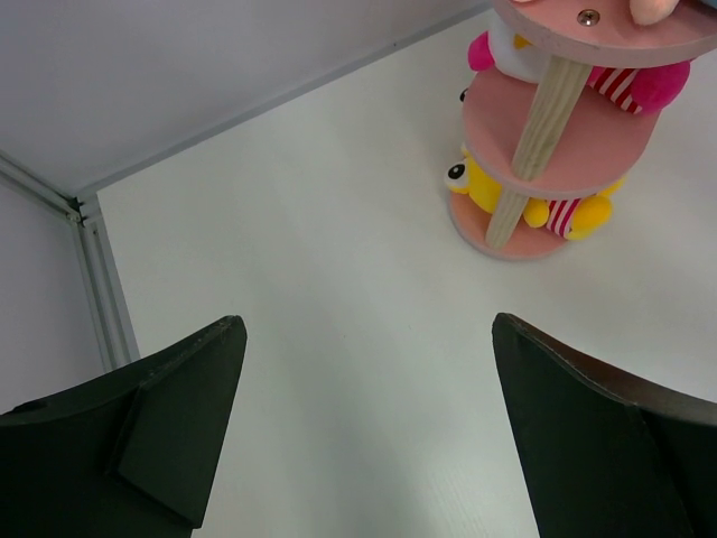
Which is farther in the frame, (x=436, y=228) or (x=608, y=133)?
(x=436, y=228)

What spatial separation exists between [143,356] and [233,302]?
14.5cm

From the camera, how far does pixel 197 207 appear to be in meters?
0.67

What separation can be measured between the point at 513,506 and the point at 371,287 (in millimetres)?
307

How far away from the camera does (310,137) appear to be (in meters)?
0.69

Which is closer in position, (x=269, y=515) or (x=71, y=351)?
(x=269, y=515)

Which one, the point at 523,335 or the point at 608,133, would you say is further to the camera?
the point at 608,133

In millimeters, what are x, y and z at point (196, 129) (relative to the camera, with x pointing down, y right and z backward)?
(-230, -275, -715)

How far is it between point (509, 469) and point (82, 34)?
727 millimetres

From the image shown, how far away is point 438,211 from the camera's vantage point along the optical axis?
0.62 meters

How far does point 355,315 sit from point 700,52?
1.420ft

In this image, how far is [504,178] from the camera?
41.4cm

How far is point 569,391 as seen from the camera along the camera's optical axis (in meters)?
0.09

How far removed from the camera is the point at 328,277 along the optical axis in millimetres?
607

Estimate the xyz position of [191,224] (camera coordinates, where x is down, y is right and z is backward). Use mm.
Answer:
(-68, -263, -663)

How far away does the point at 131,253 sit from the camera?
659mm

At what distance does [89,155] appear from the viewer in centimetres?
67.8
